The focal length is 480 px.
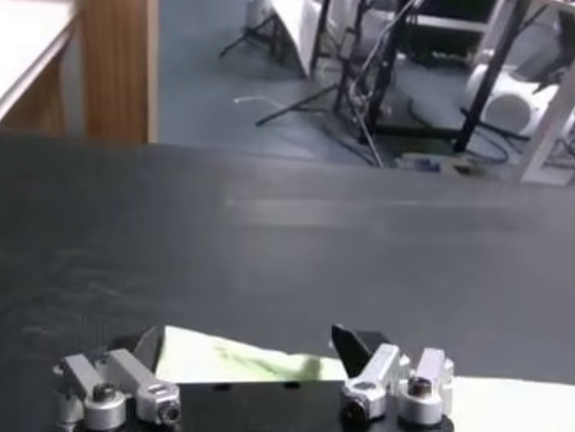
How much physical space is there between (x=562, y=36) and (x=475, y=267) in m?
2.83

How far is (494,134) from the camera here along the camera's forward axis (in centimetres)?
266.9

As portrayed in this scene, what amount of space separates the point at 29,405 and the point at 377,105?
2.10 m

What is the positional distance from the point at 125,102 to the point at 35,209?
64.8 centimetres

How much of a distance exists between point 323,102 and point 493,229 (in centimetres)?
236.8

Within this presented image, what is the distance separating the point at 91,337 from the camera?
0.728ft

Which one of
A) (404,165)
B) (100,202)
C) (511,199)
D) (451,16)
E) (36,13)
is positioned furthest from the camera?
(451,16)

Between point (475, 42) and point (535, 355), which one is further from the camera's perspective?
point (475, 42)

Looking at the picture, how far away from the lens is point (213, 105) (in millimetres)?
2419

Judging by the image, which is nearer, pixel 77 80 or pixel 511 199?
pixel 511 199

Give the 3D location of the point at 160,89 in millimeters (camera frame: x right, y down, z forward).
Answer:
(-679, -672, 2472)

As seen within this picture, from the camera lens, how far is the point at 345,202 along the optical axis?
36.2cm

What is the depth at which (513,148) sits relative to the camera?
255.0cm

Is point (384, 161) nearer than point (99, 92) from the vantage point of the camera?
No

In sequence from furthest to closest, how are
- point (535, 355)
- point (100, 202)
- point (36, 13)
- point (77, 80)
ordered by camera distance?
point (77, 80)
point (36, 13)
point (100, 202)
point (535, 355)

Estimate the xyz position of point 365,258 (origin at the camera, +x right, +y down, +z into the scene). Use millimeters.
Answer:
(49, 27, 313)

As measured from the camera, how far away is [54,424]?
184 millimetres

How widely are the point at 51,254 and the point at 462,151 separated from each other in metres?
2.36

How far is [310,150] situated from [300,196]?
6.038 ft

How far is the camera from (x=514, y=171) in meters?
1.74

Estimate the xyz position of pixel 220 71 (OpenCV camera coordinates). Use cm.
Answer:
(-40.3, -85.9, 282.7)

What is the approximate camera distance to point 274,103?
8.379ft

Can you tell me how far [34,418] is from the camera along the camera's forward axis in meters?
0.18
